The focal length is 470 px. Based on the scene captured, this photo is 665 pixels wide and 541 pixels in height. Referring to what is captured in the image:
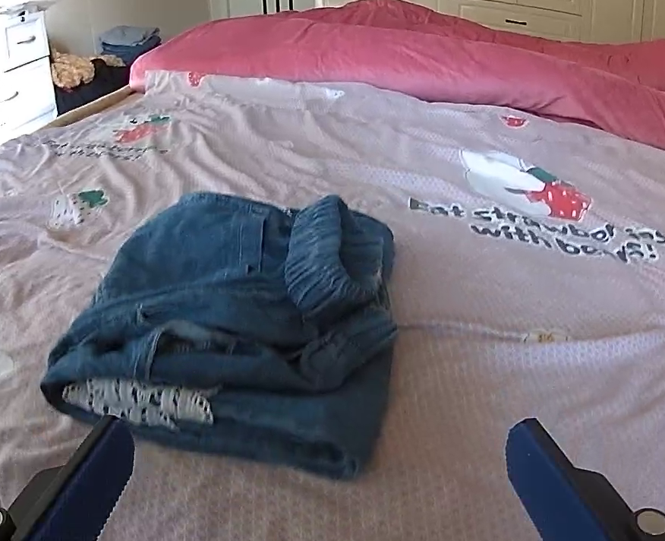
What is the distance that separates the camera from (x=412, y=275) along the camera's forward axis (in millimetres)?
335

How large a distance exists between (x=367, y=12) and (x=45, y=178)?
123.7 centimetres

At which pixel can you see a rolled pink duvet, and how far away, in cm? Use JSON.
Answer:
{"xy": [513, 74], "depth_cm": 68.4}

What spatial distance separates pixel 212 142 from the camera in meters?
0.578

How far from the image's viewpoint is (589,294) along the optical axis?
0.307m

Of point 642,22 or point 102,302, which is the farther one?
point 642,22

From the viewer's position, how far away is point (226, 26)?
99.5 centimetres

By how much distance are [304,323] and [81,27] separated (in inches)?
99.27

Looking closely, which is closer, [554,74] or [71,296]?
[71,296]

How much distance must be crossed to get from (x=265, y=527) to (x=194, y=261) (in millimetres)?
167

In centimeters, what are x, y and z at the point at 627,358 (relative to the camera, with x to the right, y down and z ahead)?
(18.4, 5.2, 24.4)

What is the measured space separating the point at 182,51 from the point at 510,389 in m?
1.004

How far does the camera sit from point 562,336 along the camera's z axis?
269mm

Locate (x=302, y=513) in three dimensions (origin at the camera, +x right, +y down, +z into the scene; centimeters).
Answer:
(-1.2, 10.3, 17.9)

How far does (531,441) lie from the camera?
9.5 cm

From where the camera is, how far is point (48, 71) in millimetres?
1446

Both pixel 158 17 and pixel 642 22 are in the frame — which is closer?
pixel 642 22

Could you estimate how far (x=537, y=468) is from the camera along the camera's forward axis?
89 mm
